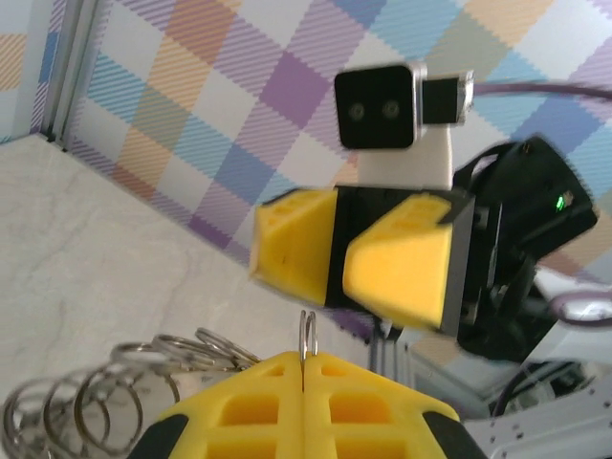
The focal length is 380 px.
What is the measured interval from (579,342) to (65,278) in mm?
553

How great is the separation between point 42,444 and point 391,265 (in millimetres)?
406

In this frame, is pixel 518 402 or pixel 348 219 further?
pixel 518 402

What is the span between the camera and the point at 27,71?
22.34 inches

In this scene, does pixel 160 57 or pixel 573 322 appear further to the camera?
pixel 160 57

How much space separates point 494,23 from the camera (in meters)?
0.499

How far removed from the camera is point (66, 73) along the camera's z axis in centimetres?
61.9

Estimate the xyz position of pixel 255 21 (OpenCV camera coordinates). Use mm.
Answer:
(-67, -311, 554)

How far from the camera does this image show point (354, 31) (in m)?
0.536

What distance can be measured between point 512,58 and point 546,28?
49 millimetres

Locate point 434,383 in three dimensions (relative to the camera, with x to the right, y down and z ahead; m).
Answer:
(0.269, 0.308, 0.749)

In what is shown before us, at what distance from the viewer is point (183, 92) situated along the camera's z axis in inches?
24.72

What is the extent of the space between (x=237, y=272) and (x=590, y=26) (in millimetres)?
622

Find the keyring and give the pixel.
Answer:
(130, 395)

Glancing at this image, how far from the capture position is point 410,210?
14.5cm

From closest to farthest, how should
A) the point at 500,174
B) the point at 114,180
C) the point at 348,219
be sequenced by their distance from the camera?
the point at 348,219 → the point at 500,174 → the point at 114,180

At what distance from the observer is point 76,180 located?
614 mm

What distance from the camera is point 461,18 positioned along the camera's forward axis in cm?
50.3
